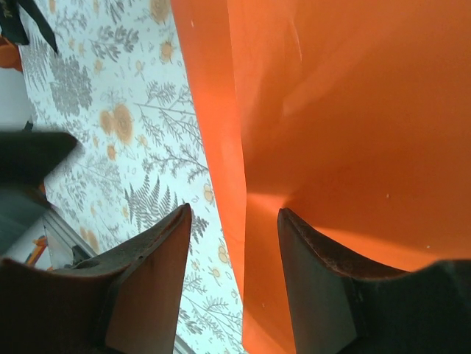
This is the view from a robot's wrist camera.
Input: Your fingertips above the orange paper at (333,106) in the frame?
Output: no
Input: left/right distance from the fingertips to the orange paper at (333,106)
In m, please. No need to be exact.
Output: 0.05 to the right
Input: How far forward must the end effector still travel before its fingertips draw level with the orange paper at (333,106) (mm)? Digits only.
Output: 28
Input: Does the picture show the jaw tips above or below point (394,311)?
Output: above
